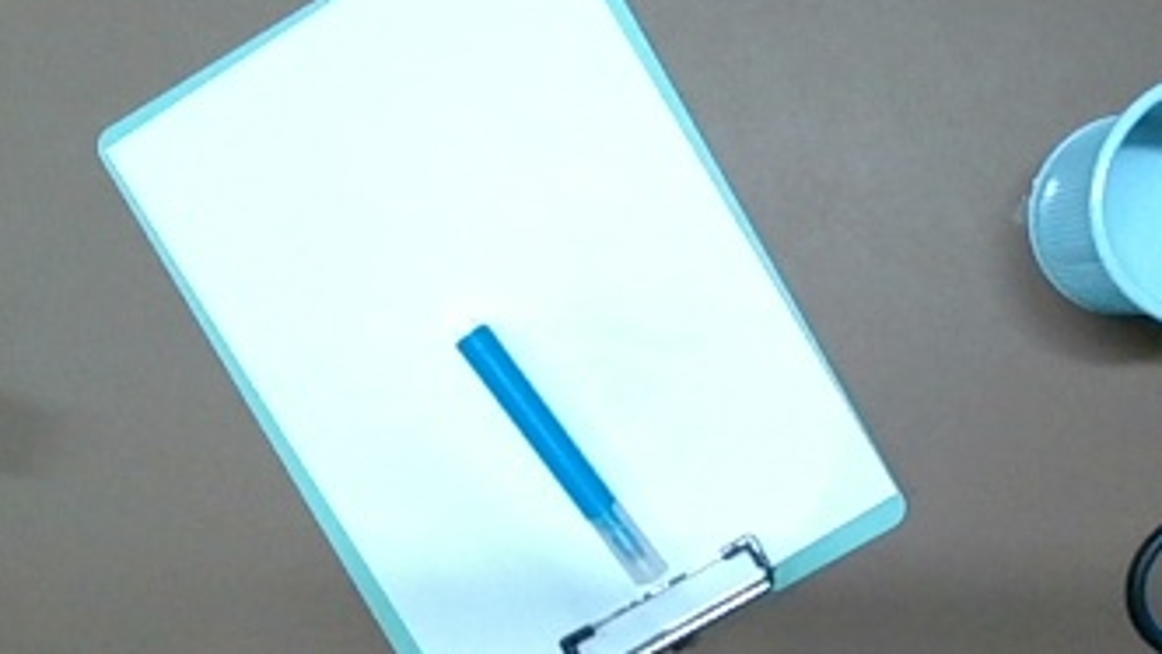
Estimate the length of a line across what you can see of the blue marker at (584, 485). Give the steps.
True size: about 12.9 cm
Edge pixels: (469, 332), (654, 578)
Size in the image = sqrt((654 - 469)^2 + (578 - 332)^2) = 308 px
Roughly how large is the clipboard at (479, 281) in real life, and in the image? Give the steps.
True size: about 30.6 cm
Edge pixels: (320, 2), (684, 640)
Size in the image = sqrt((684 - 320)^2 + (640 - 2)^2) = 735 px
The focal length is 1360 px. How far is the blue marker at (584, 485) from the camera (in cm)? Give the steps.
Distance from the camera = focal length * true size / size in the image = 1360 * 12.9 / 308 = 57.0 cm
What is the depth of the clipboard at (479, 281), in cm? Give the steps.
Distance from the camera = focal length * true size / size in the image = 1360 * 30.6 / 735 = 56.6 cm
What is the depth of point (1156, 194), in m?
0.549
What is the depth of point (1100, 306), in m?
0.535
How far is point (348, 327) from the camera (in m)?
0.573
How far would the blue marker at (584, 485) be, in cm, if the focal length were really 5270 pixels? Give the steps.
Distance from the camera = focal length * true size / size in the image = 5270 * 12.9 / 308 = 220.7 cm
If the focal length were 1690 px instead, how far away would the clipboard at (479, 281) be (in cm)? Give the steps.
Distance from the camera = focal length * true size / size in the image = 1690 * 30.6 / 735 = 70.4 cm
